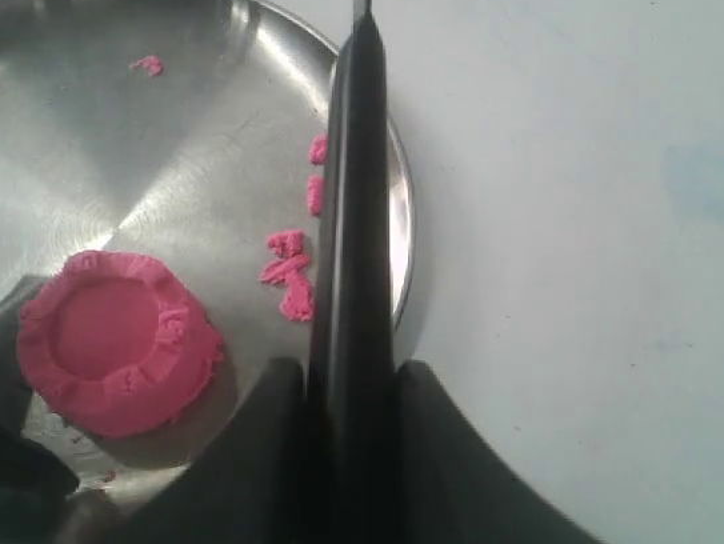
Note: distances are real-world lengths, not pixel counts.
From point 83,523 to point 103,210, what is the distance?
133 mm

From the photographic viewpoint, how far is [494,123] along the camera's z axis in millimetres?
329

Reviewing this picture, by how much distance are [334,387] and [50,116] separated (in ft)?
0.89

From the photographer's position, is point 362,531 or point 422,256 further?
point 422,256

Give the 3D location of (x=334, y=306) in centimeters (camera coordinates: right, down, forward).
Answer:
(-0.5, 0.6, 11.6)

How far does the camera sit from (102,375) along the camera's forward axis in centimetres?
24.2

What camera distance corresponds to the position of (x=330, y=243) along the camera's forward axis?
0.12 metres

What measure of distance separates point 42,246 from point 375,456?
24.2 centimetres

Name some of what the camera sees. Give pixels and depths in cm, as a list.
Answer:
- black knife (351, 222): 12.2 cm
- round steel plate (215, 143): 31.7 cm
- pink dough (116, 342): 24.6 cm

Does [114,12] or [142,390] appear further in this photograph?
[114,12]

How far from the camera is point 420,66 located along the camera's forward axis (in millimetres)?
342

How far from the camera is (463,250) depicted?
0.30 meters

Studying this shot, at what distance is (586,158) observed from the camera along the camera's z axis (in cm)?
32.0

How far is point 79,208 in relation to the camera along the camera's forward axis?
0.989ft

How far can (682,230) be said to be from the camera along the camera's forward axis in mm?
304

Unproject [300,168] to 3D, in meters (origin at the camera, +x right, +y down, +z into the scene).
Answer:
(-0.029, -0.049, 0.312)

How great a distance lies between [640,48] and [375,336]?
30.3cm

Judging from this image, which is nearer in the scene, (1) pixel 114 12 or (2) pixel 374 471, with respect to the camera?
(2) pixel 374 471
